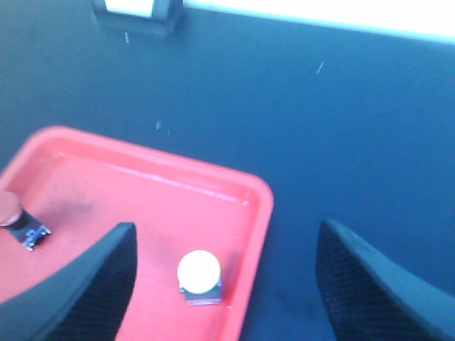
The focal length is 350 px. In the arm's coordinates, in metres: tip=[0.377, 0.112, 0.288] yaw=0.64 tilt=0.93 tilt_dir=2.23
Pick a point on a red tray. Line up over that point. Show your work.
Red tray: at (81, 181)
Spot straight below the gripper: (226, 335)
Gap right in the picture ≈ -0.196 m
Gap up in the picture ≈ 0.189 m
Picture right, in the arm's axes = (cos(yaw), sin(yaw)) = (cos(0.64), sin(0.64)) = (0.802, 0.597)
Picture up, in the arm's axes = (-sin(yaw), cos(yaw)) = (-0.597, 0.802)
Move = gap right * picture right + gap up * picture up = -0.196 * (0.802, 0.597) + 0.189 * (-0.597, 0.802) = (-0.270, 0.035) m
Target = tip + move = (0.377, 0.112) + (-0.270, 0.035) = (0.107, 0.147) m
Distance to move = sqrt((-0.270)^2 + 0.035^2) = 0.272 m
Already lined up (within 0.02 m)? 0.272 >= 0.02, so no
